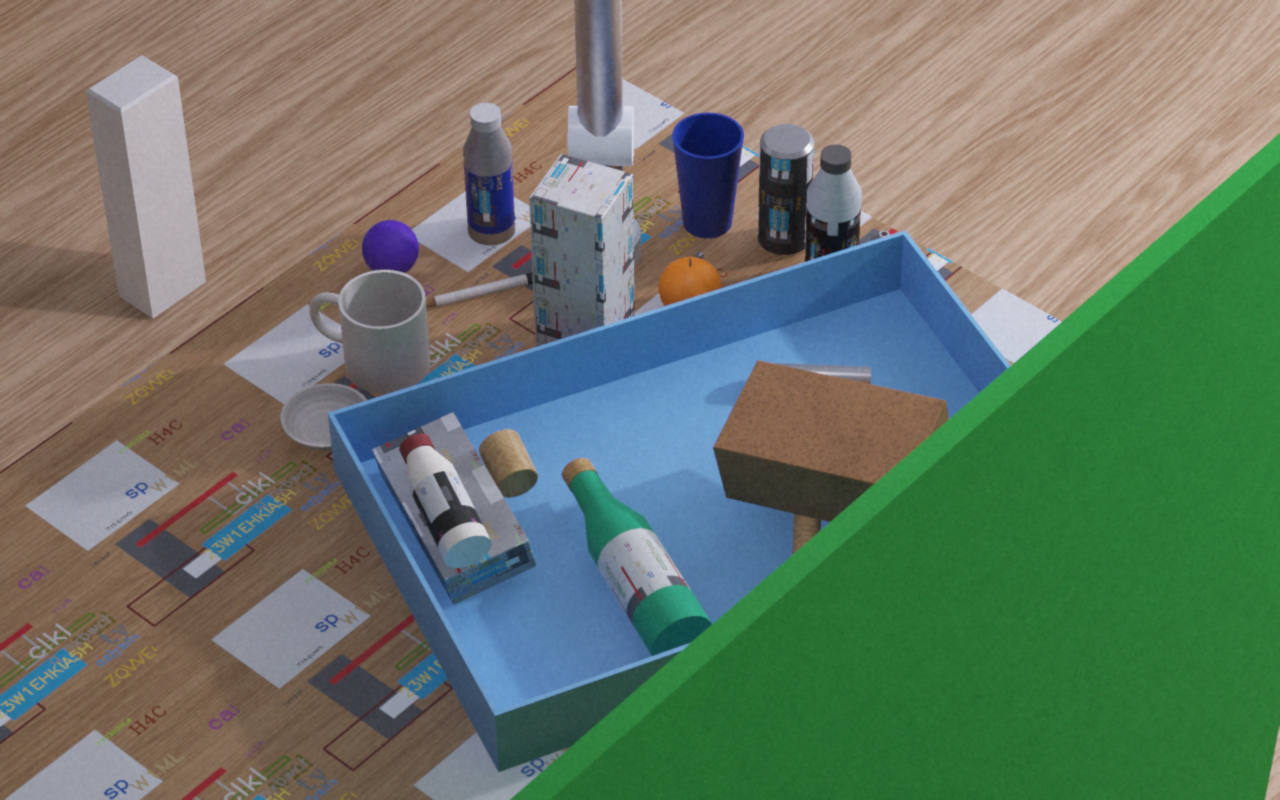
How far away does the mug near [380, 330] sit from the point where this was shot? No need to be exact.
about 308 cm
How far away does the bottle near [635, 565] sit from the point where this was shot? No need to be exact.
about 290 cm
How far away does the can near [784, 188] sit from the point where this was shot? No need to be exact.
about 321 cm
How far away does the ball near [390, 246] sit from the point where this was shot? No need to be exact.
about 322 cm
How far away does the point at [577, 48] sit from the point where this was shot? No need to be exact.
about 308 cm
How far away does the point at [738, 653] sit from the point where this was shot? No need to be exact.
about 227 cm
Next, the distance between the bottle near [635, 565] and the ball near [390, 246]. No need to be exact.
about 50 cm
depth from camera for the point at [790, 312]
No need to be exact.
about 319 cm
